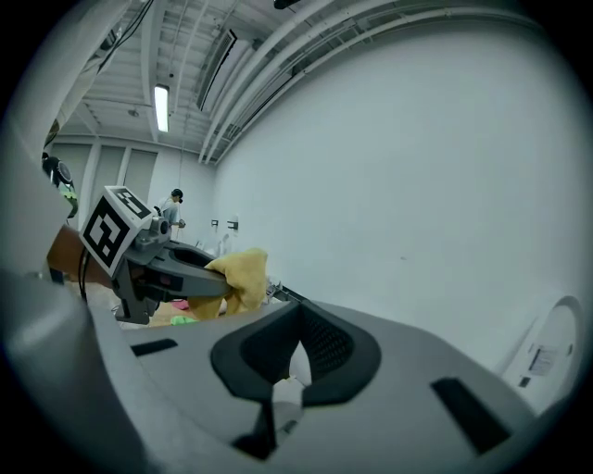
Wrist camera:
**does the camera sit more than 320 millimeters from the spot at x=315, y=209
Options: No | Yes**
Yes

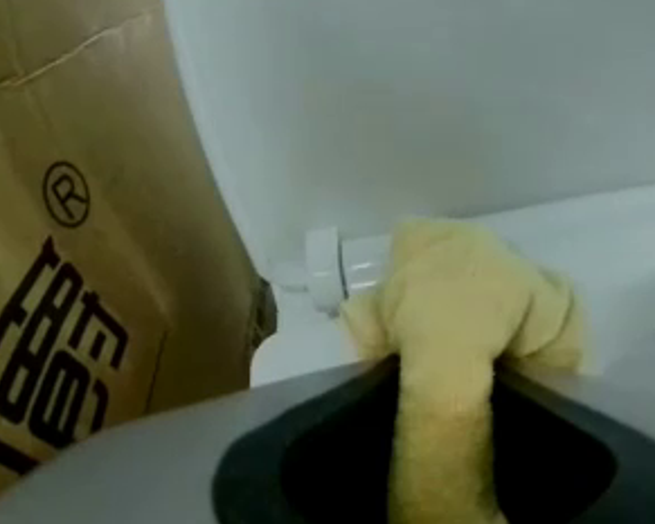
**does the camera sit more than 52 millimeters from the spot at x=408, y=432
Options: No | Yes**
Yes

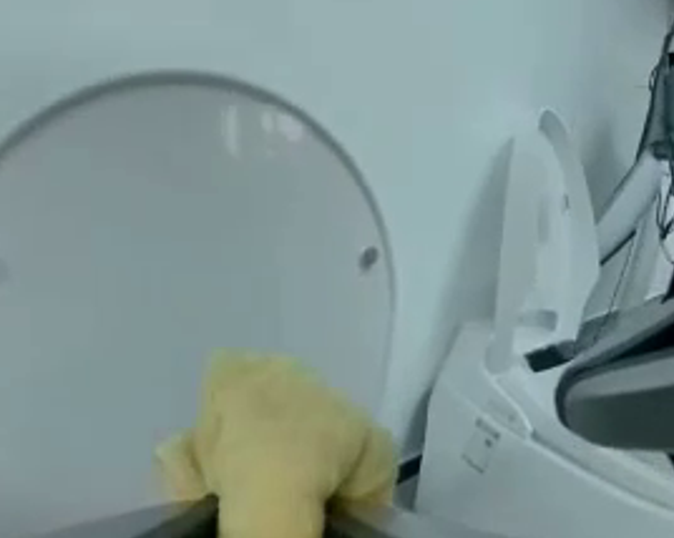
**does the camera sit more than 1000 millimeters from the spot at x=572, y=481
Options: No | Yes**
No

